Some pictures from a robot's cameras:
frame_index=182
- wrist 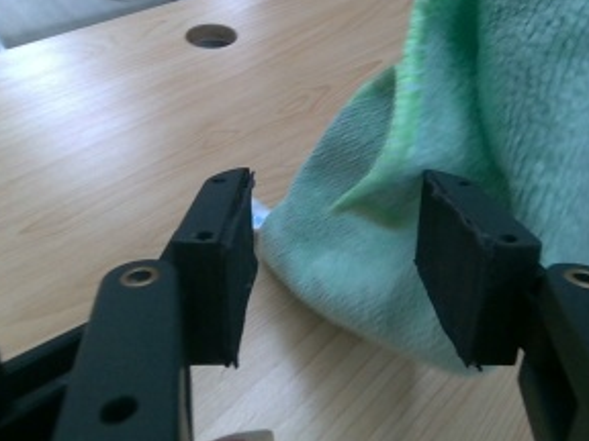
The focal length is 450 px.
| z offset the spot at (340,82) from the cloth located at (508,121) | 0.27 m |
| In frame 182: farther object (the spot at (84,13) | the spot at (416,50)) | the spot at (84,13) |
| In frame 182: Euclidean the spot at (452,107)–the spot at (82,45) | 0.38 m |
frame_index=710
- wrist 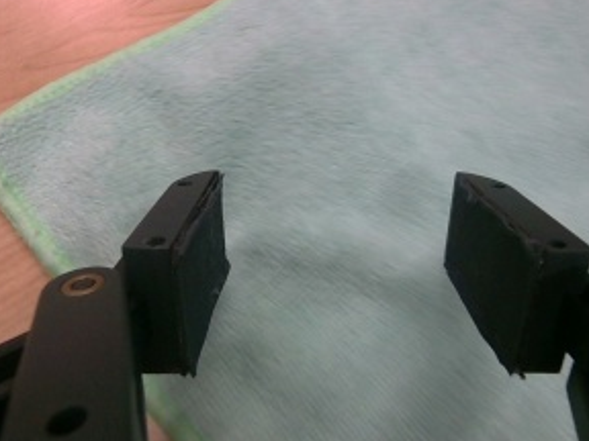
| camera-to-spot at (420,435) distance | 0.11 m |
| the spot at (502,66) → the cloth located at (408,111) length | 0.04 m |
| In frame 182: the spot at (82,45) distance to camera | 0.40 m |
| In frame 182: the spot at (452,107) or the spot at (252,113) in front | the spot at (452,107) |
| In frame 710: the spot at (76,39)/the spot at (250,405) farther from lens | the spot at (76,39) |
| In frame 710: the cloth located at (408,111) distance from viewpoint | 0.15 m |
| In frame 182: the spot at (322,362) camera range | 0.22 m |
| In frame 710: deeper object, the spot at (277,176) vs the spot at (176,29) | the spot at (176,29) |
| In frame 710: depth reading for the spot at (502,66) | 0.16 m |
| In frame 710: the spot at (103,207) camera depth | 0.13 m |
